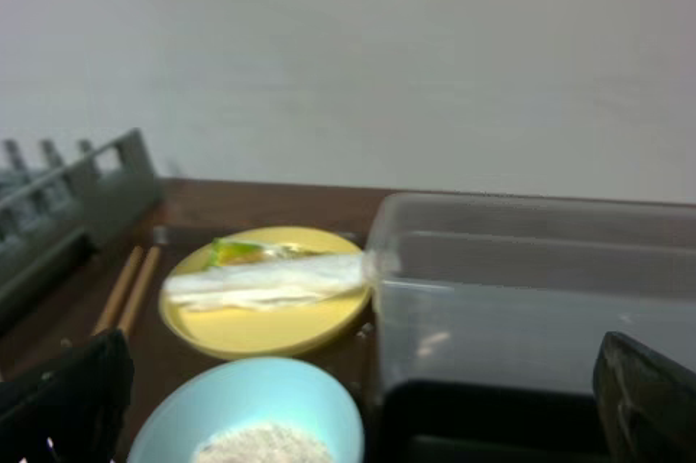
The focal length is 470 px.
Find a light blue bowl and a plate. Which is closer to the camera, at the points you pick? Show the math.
Light blue bowl: pixel (256, 389), depth ≈ 30.6 cm
Plate: pixel (232, 333), depth ≈ 38.7 cm
Depths: 30.6 < 38.7
Answer: light blue bowl
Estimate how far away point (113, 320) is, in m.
0.409
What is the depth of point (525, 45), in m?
0.538
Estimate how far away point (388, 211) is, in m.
0.363
